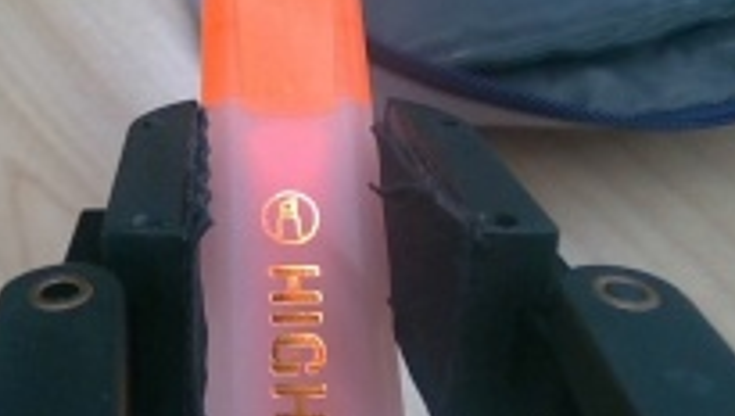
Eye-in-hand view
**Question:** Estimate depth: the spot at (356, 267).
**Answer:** 94 mm.

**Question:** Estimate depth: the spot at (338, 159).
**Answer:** 99 mm.

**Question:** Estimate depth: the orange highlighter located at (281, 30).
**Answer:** 111 mm.

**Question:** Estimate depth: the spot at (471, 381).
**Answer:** 81 mm.

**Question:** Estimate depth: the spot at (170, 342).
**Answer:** 75 mm.

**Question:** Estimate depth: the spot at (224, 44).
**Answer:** 108 mm.

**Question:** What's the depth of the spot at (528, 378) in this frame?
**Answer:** 80 mm.

